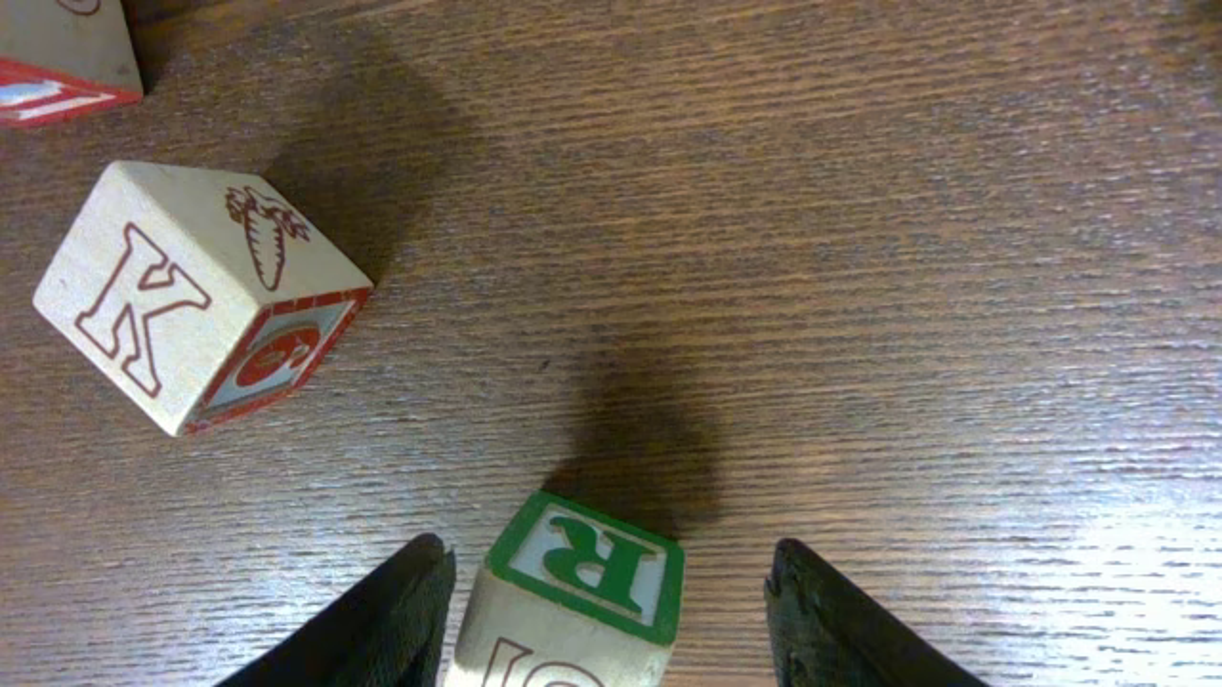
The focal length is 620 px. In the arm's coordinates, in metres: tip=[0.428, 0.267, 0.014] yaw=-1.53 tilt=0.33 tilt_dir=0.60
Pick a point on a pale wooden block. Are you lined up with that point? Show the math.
Pale wooden block: pixel (69, 75)
Going straight down, the gripper lands at: (604, 568)
Error right in the image ~ -0.094 m
Error up in the image ~ 0.078 m
Image right, in the arm's axes = (cos(yaw), sin(yaw)) = (cos(-1.53), sin(-1.53)) = (0.041, -0.999)
Image up, in the arm's axes = (-sin(yaw), cos(yaw)) = (0.999, 0.041)
Move = error right * image right + error up * image up = -0.094 * (0.041, -0.999) + 0.078 * (0.999, 0.041) = (0.074, 0.097) m
New position = tip + move = (0.428, 0.267) + (0.074, 0.097) = (0.502, 0.364) m
Distance to move = sqrt(0.074**2 + 0.097**2) = 0.122 m
Lined up (within 0.02 m)? 0.122 >= 0.02, so no
